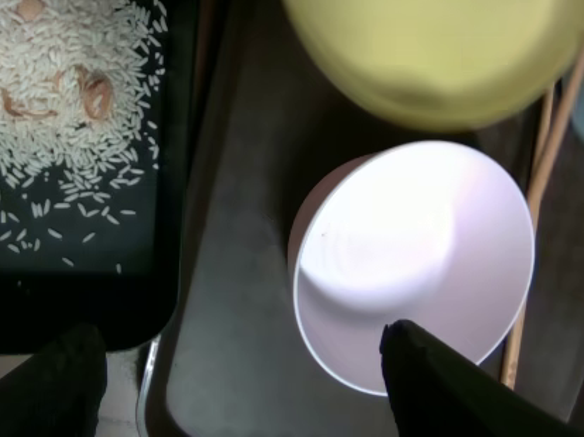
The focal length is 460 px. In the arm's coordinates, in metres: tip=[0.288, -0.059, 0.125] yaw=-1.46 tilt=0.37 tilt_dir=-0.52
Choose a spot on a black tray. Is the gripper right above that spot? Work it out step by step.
Black tray: pixel (6, 298)
Where the gripper would land: (183, 224)
Gap right in the image: about -0.080 m
Gap up in the image: about -0.037 m
Image right, in the arm's axes = (cos(yaw), sin(yaw)) = (cos(-1.46), sin(-1.46)) = (0.111, -0.994)
Image up, in the arm's axes = (-sin(yaw), cos(yaw)) = (0.994, 0.111)
Move = gap right * image right + gap up * image up = -0.080 * (0.111, -0.994) + (-0.037) * (0.994, 0.111) = (-0.046, 0.075) m
Goal = tip + move = (0.288, -0.059) + (-0.046, 0.075) = (0.242, 0.016) m
Length of the move = sqrt((-0.046)^2 + 0.075^2) = 0.088 m
Lined up (within 0.02 m)? 0.088 >= 0.02, so no
